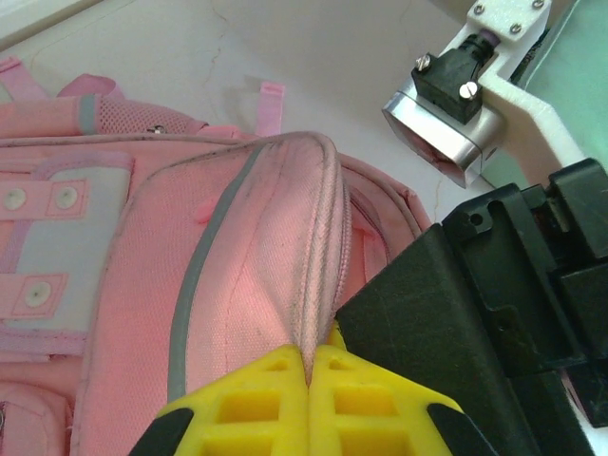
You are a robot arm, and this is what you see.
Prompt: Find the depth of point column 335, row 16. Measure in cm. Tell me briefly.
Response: Seen from the camera, point column 335, row 16 lies at a depth of 46.7 cm.

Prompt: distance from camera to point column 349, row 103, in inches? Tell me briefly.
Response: Point column 349, row 103 appears at a camera distance of 16.6 in.

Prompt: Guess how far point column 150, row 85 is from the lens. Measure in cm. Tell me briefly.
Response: Point column 150, row 85 is at a depth of 38.6 cm.

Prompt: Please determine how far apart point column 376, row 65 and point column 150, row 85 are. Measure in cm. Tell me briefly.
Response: The estimated distance from point column 150, row 85 to point column 376, row 65 is 26.0 cm.

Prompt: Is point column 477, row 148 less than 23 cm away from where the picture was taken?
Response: yes

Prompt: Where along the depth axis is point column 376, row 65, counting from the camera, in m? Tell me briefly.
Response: Measured from the camera, point column 376, row 65 is 0.449 m away.

